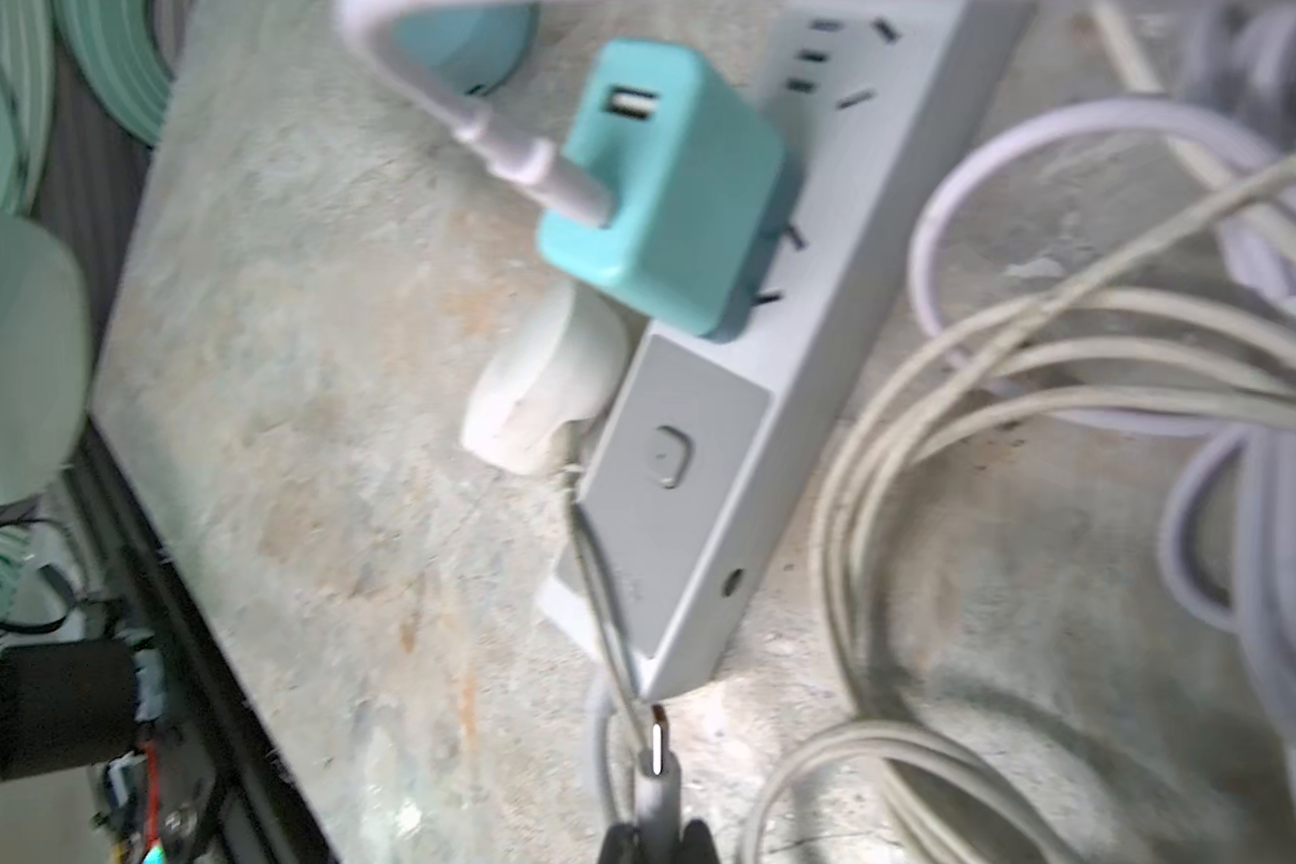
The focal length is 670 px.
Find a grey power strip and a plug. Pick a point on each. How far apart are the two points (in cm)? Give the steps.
Grey power strip: pixel (877, 78), depth ≈ 13.9 cm
Plug: pixel (672, 141), depth ≈ 11.4 cm
Difference across the image ≈ 5.0 cm
Depth difference = 13.9 − 11.4 = 2.5 cm
Straight-line distance = √(difference across the image² + depth difference²) = √(5.0² + 2.5²) = 5.6 cm
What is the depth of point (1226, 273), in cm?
12.7
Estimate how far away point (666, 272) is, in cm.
12.5
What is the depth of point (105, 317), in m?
0.537
